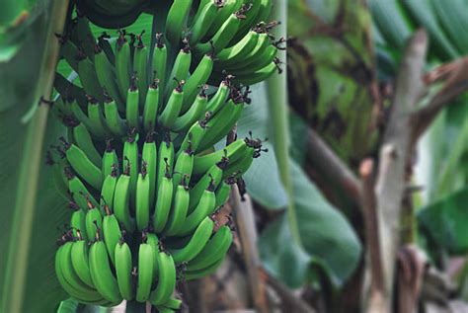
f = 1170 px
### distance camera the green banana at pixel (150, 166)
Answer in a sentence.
I'd say 2.18 meters.

